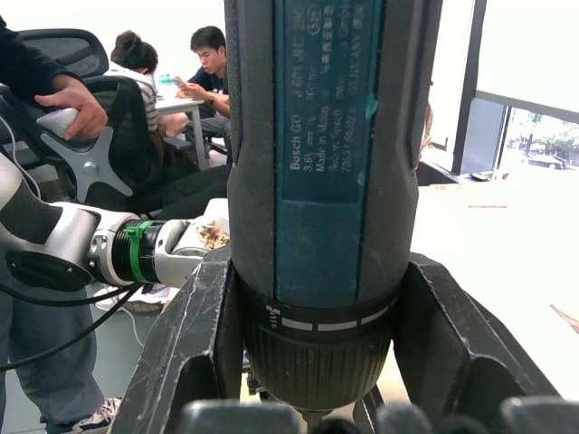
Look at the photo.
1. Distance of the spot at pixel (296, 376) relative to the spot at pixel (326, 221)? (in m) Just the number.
0.040
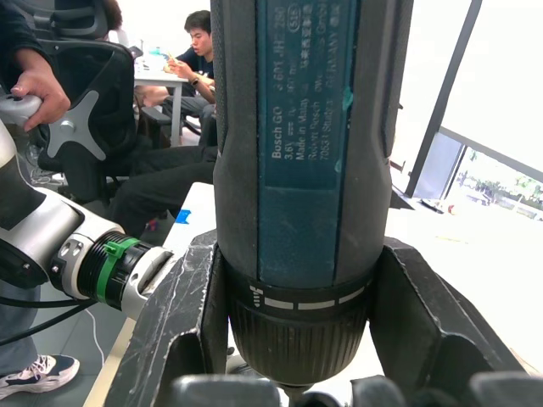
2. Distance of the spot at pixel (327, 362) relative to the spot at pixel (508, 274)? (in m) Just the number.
0.519
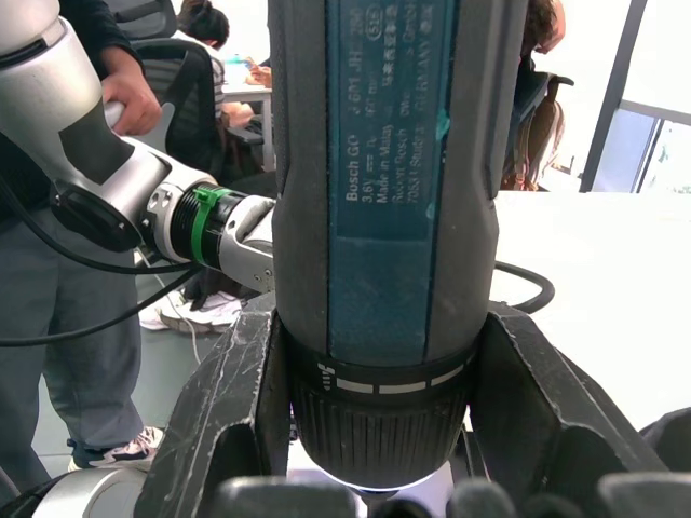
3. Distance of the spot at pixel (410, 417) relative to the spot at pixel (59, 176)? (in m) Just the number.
0.276
